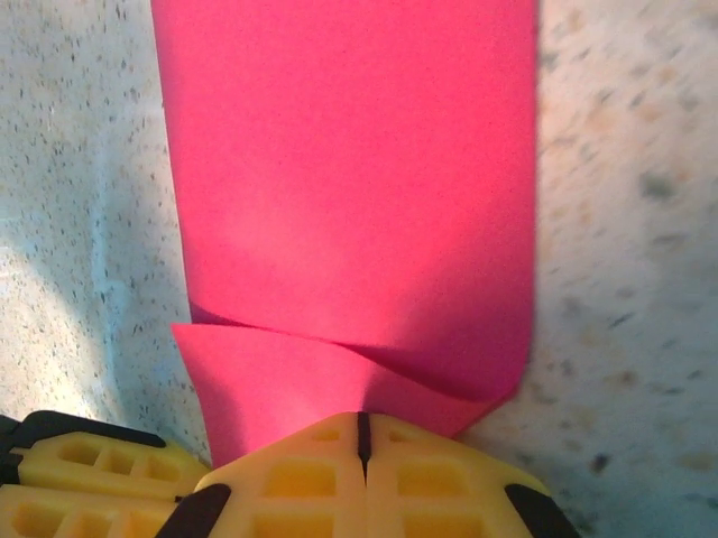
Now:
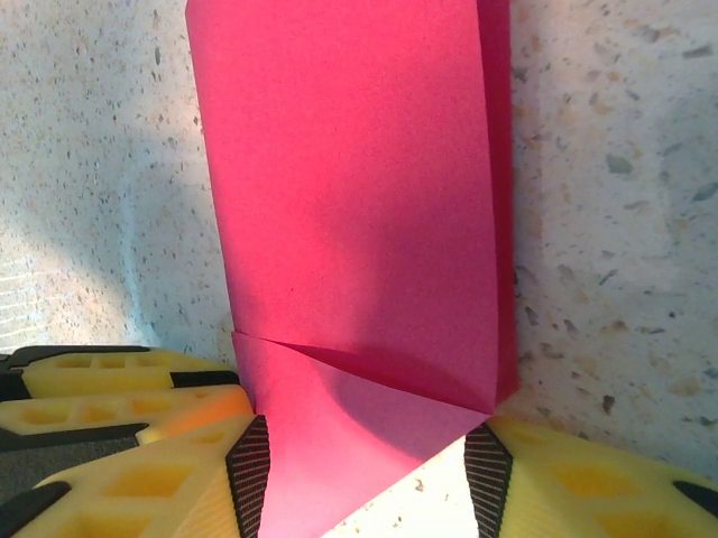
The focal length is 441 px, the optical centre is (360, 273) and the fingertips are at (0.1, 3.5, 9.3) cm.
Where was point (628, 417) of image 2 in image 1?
[622, 483]
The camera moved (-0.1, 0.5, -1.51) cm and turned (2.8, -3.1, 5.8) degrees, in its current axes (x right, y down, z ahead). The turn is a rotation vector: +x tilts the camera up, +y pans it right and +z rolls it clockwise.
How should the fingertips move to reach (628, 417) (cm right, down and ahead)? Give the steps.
Same point in image 1: (622, 483)
Lens distortion: small
Corrected for the turn = (622, 483) rotated by (-2.8, 3.1, -5.8) degrees = (685, 488)
Disparity in y = 488 - 417 = 71 px
Pixels from centre = 488 - 273 = 215 px
Depth = (focal length × move down - pixels from centre × move ahead) / disparity = (441 × 0.5 - 215 × (-1.51)) / 71 = (220.5 - (-324.65)) / 71 = 545.15 / 71 = 7.7 cm
Right of the camera = (x - centre x) × depth / focal length = (628 - 360) × 7.7 / 441 = 4.7 cm
Down from the camera = (y - centre y) × depth / focal length = (417 - 273) × 7.7 / 441 = 2.5 cm
From the fingertips = (right, down, depth) - fingertips = (4.7, 2.5, 7.7) - (0.1, 3.5, 9.3) = (4.6, -1.0, -1.6) cm
If I closed now, would that point be between the fingertips? maybe
